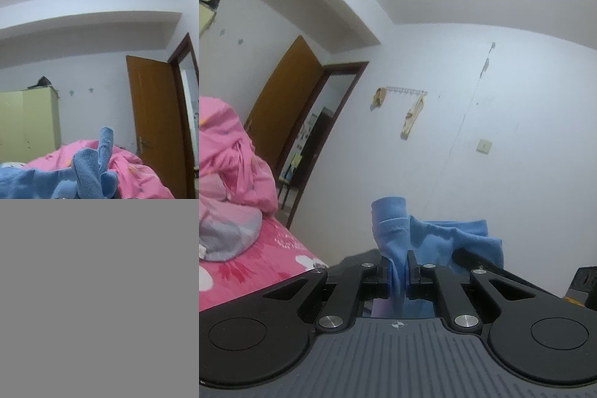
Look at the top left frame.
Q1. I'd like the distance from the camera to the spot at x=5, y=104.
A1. 94.7 in

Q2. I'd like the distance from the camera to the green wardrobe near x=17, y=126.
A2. 92.9 in

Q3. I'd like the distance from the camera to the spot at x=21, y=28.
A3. 91.2 in

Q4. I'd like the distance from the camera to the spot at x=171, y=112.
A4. 104.9 in

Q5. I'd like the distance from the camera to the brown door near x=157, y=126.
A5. 98.4 in

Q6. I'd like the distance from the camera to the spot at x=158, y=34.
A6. 118.9 in

